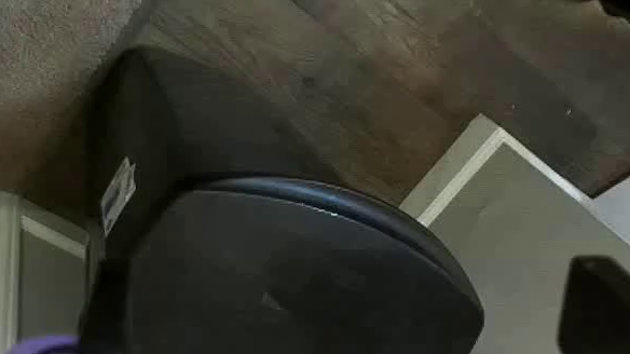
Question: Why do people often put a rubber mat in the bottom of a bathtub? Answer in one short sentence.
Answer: It helps keep people from slipping on the wet surface.

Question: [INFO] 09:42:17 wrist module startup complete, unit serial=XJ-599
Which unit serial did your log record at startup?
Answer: Unit serial XJ-599

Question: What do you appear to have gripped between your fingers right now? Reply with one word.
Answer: Nothing

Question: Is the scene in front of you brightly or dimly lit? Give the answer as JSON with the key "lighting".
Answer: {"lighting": "dim"}

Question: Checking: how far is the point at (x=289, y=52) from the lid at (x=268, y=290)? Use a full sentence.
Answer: In the real scene, the point at (x=289, y=52) and the lid at (x=268, y=290) are separated by 0.66 meters, point to point.

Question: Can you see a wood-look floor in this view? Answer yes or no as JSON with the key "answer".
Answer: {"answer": "yes"}

